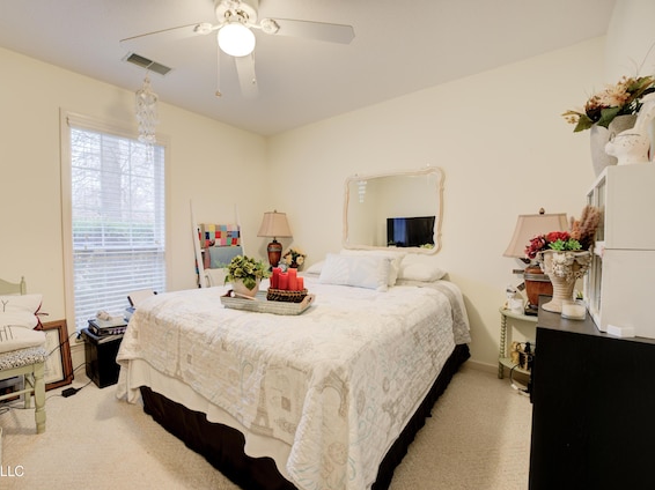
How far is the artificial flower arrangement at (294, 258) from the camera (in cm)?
387.7
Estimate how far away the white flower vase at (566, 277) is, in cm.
123.6
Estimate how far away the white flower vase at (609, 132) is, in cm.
136.4
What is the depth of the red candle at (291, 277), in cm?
183.0
